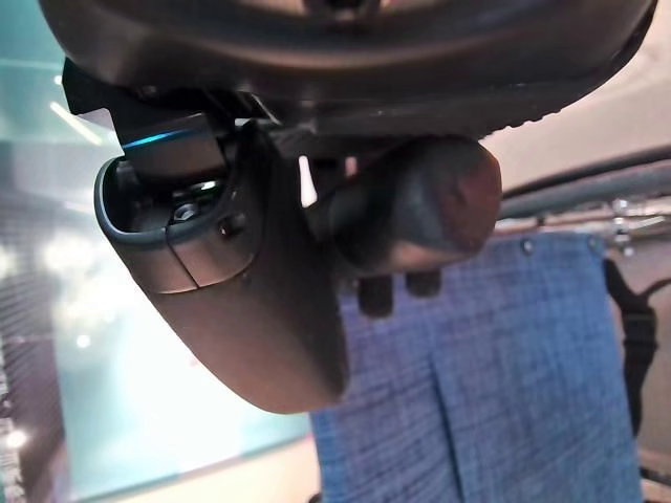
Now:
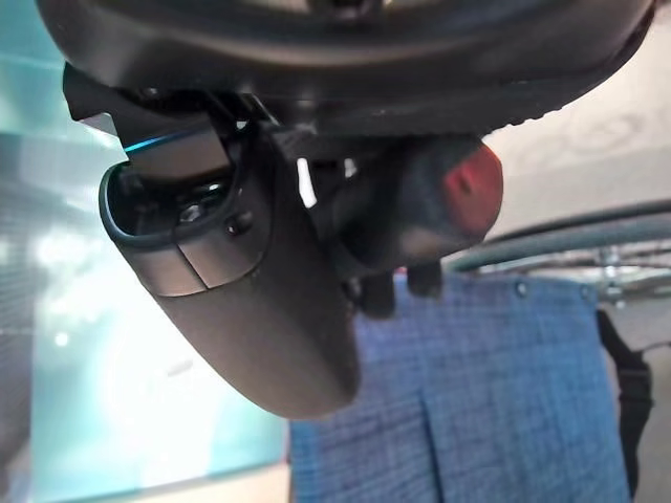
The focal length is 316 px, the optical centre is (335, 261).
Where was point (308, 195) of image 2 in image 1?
[308, 192]
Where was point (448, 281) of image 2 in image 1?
hidden
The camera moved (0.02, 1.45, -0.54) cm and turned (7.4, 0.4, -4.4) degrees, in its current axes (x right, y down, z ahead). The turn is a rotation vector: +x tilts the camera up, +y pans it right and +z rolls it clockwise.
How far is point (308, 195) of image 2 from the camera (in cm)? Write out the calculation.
Same point in image 1: (308, 192)
Lens distortion: small
With the camera's turn undone = (308, 192) rotated by (-7.4, -0.4, 4.4) degrees = (310, 232)
Shift in y = 232 - 195 = 37 px
Pixels from centre = 232 - 261 = -29 px
Depth = (focal length * move down - pixels from centre * move ahead) / shift = (316 * 1.45 - (-29) * (-0.54)) / 37 = (458.2 - 15.66) / 37 = 442.54 / 37 = 12.0 cm
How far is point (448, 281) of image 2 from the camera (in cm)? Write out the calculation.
Same point in image 1: hidden, so can't triangulate
Depth by eye ~ 27.0 cm
